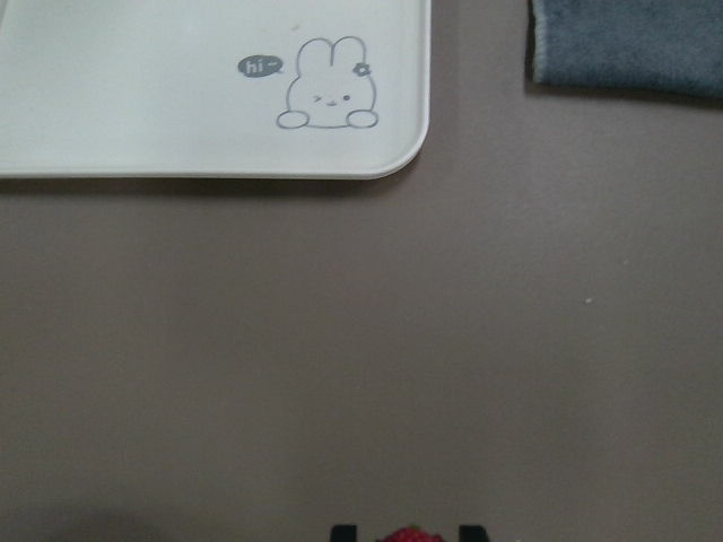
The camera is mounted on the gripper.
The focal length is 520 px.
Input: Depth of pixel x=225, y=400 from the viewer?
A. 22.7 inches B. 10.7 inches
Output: B
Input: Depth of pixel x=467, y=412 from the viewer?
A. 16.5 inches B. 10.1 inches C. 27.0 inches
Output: B
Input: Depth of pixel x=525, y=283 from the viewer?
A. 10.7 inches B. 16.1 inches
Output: A
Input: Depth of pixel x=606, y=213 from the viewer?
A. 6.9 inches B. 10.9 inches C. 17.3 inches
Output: B
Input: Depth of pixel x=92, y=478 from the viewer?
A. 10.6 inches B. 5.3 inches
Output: A
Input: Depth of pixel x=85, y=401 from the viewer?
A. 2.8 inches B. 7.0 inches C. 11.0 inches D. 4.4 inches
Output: C
